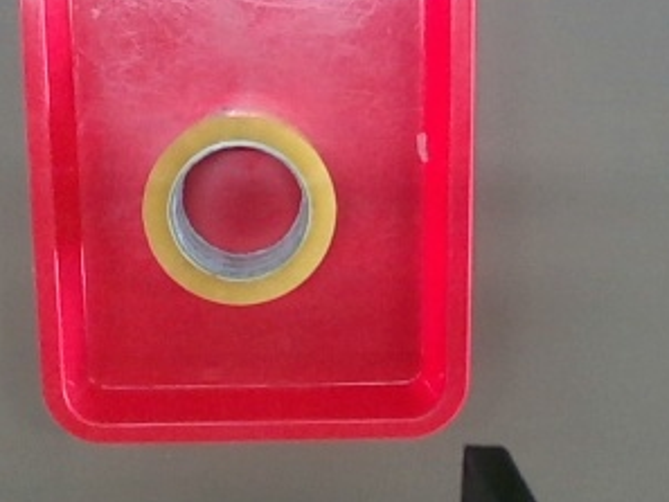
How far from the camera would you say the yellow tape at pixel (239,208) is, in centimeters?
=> about 55.1 cm
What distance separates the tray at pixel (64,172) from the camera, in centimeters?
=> about 52.2 cm
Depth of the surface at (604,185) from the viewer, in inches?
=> about 22.3 in
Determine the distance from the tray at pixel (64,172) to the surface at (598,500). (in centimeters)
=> about 41.4 cm
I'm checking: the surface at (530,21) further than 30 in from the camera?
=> no
